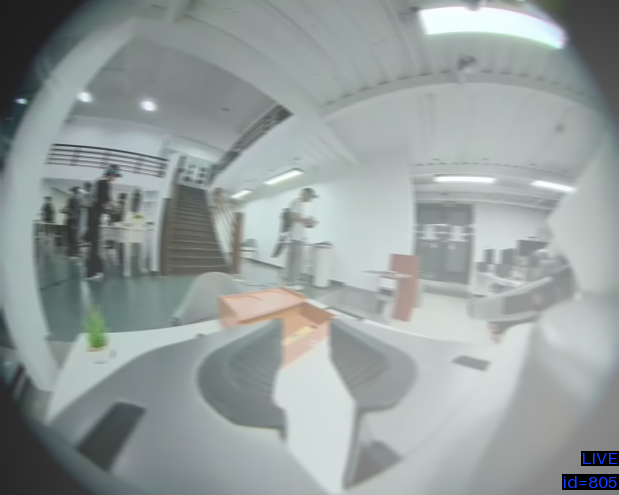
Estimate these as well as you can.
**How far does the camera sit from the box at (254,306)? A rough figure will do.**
0.4 m

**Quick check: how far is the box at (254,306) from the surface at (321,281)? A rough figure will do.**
2.3 m

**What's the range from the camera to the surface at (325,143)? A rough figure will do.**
2.4 m

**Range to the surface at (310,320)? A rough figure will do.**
0.5 m

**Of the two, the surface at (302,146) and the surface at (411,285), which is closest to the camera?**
the surface at (411,285)

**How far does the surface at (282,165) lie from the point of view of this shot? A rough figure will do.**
3.2 m

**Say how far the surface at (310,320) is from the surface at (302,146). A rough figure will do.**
2.9 m

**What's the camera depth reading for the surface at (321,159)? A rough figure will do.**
2.9 m

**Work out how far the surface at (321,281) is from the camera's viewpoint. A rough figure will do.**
2.6 m

